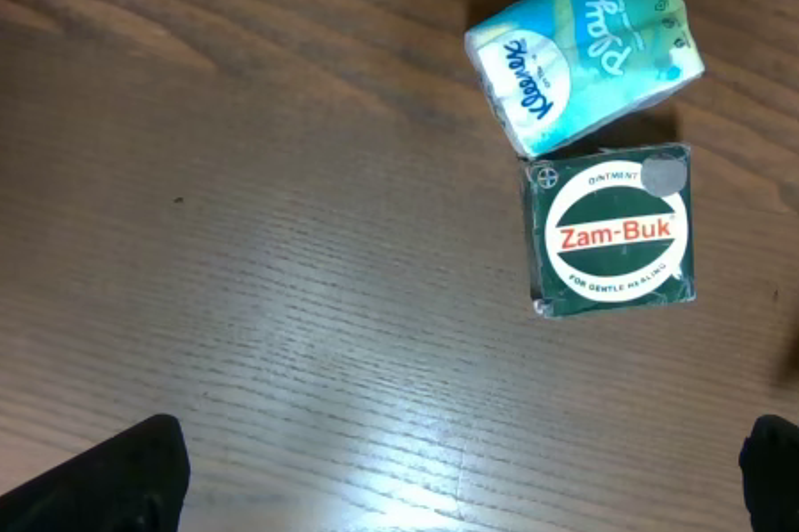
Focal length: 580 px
<question>To hide the green Zam-Buk box at x=607, y=217, which half of the photo should you cover, the right or left?
A) left B) right</question>
<answer>B</answer>
<question>Hit the green Zam-Buk box at x=607, y=217 sideways toward the nearest side edge of the frame. Which way is that, right or left?
A) left B) right</question>
<answer>B</answer>
<question>Panning which way, left or right, would carry the teal tissue pack out of view before it ever reaches the centre?
A) right B) left</question>
<answer>B</answer>
<question>Because of the teal tissue pack, which side of the frame is the safe lane, left or right?
A) right B) left</question>
<answer>B</answer>
